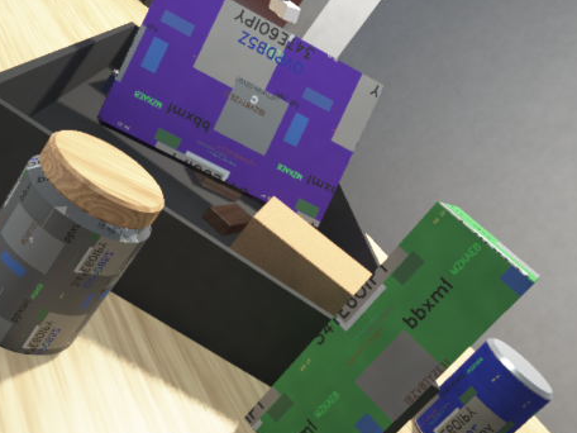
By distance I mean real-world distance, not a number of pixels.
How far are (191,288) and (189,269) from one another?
0.015 meters

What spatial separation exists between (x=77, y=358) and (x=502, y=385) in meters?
0.373

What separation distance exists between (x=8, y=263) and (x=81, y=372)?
83 millimetres

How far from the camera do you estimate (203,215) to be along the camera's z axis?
660 millimetres

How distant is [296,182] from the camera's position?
0.695 metres

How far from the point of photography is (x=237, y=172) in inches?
26.70

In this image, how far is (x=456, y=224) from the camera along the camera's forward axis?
14.06 inches

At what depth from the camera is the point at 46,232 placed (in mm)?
289

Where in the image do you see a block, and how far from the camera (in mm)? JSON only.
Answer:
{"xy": [227, 218], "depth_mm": 660}

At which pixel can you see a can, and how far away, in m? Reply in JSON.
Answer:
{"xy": [482, 405], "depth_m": 0.548}

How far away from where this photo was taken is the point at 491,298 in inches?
13.69

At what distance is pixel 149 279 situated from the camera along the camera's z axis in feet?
1.404

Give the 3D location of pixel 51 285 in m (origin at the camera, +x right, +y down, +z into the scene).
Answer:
(-0.120, 0.035, 0.298)

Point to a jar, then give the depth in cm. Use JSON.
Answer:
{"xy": [58, 244], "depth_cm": 29.0}

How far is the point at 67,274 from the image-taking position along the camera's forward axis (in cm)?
29.8

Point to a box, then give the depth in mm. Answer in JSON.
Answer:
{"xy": [389, 345], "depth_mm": 370}

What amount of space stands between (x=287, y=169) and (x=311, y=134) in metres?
0.048

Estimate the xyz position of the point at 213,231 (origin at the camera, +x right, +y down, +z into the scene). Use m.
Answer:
(-0.081, 0.016, 0.650)
